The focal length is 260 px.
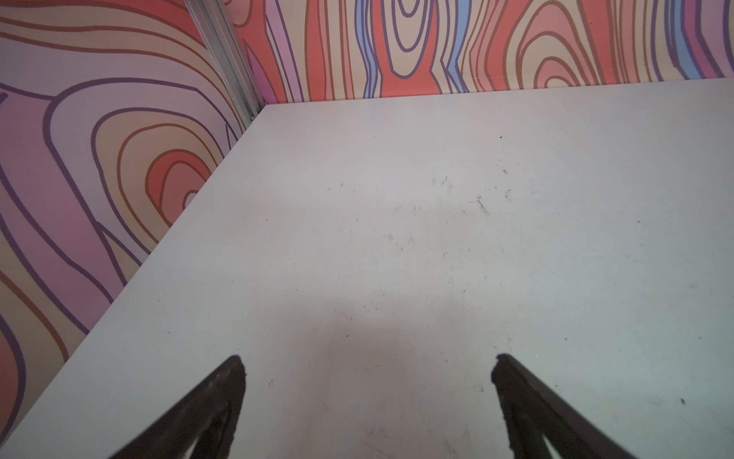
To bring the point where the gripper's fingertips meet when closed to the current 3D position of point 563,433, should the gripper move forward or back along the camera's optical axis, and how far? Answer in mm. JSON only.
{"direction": "back", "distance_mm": 35}

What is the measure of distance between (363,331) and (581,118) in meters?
0.326

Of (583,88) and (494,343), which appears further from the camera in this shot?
(583,88)

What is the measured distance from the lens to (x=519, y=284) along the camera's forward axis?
18.2cm

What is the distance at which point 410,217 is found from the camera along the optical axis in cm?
23.3

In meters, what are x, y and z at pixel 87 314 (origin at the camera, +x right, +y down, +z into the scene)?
(-0.275, 0.082, 0.251)

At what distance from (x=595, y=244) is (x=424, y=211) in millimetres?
129

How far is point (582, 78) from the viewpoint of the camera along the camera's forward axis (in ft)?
1.188

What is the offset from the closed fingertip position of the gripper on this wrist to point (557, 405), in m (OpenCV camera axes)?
(0.049, -0.008, -0.029)

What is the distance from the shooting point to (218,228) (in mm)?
255

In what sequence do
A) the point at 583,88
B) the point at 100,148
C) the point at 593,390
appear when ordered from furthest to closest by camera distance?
1. the point at 583,88
2. the point at 100,148
3. the point at 593,390

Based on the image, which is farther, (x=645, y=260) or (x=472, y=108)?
(x=472, y=108)

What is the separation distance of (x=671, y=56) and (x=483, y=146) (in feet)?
0.967

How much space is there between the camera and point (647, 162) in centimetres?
23.7

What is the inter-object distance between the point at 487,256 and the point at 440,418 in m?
0.109

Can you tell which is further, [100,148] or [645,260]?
[100,148]

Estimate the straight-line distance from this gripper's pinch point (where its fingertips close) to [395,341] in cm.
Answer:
7.9

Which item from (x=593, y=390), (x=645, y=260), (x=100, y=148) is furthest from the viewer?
(x=100, y=148)

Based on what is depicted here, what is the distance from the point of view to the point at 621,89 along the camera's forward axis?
0.318 meters

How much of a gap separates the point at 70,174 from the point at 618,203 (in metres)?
0.481

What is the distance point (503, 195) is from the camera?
235mm

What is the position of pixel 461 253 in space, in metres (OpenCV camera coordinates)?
(0.073, 0.020, 0.203)

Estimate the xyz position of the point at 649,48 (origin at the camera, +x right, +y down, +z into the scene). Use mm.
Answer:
(360, -212, 330)

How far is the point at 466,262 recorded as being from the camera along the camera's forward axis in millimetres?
198

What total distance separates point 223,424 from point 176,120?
0.370 meters

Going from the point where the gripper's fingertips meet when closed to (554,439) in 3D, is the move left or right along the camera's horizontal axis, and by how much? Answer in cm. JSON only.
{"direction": "right", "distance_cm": 4.5}

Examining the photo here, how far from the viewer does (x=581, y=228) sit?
0.203 m
